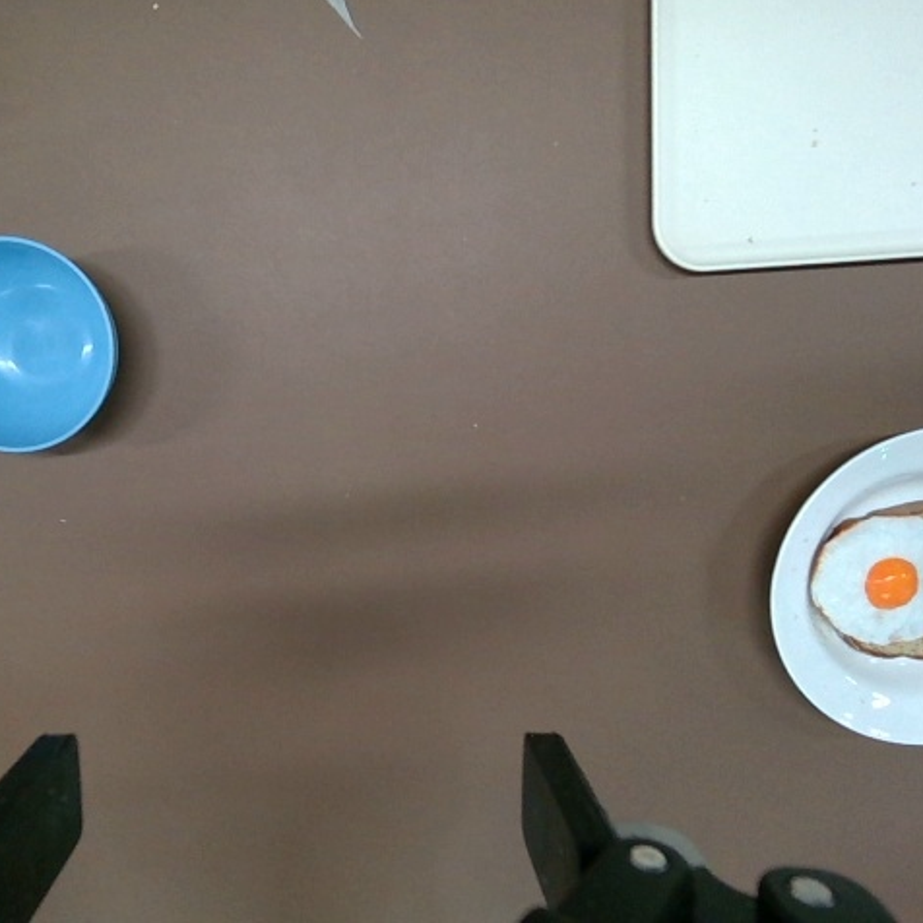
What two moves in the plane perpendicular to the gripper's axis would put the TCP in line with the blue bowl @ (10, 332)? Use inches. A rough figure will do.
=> Left: 9 in and up: 5 in.
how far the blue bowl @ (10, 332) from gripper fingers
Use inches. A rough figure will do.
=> About 17 in.
